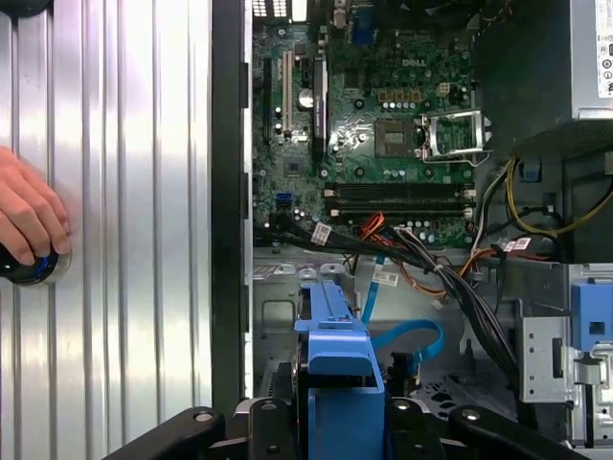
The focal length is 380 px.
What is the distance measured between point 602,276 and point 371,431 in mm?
253

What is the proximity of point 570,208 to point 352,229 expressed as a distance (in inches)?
9.73

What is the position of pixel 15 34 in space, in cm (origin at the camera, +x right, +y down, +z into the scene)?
(-33.0, -22.8, 43.1)

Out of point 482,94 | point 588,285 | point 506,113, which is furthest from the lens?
point 482,94

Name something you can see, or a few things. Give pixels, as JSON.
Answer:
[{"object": "blue flat cable", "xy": [420, 325]}]

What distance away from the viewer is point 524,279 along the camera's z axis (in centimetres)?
32.3

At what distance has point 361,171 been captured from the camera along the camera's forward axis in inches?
16.26

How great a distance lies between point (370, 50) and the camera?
41.7 centimetres

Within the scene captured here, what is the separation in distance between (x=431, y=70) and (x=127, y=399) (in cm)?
49.8

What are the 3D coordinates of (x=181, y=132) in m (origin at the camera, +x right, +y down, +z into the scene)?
(-0.139, -0.115, 0.428)

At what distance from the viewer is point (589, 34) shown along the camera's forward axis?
0.279 m

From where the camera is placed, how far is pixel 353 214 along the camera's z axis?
398 millimetres

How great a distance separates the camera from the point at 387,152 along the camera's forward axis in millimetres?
413

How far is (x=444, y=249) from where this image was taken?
41.6 cm

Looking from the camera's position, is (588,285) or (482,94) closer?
(588,285)

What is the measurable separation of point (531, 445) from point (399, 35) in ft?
1.389

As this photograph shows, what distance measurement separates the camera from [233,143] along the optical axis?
0.253 m

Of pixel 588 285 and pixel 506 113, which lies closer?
pixel 588 285
